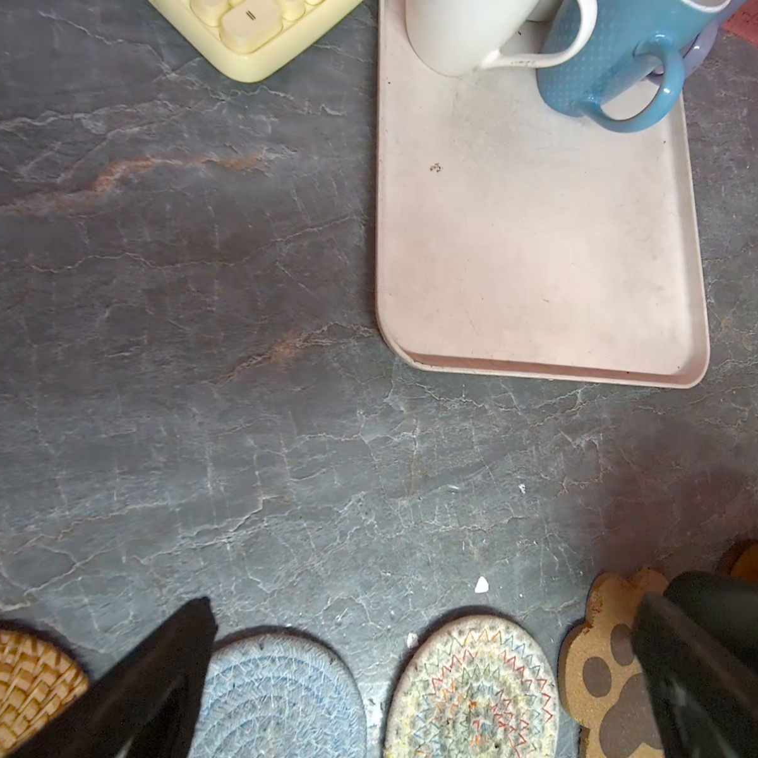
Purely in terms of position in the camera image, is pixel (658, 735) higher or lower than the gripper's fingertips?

lower

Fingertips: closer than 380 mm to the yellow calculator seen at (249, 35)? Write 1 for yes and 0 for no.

1

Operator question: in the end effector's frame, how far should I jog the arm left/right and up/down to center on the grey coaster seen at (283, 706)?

left: 64 mm; down: 130 mm

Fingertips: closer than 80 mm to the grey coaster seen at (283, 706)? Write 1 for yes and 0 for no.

0

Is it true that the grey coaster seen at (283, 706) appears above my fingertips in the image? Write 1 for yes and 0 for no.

0

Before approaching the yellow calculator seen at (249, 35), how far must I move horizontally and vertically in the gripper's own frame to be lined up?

left: 88 mm; up: 136 mm

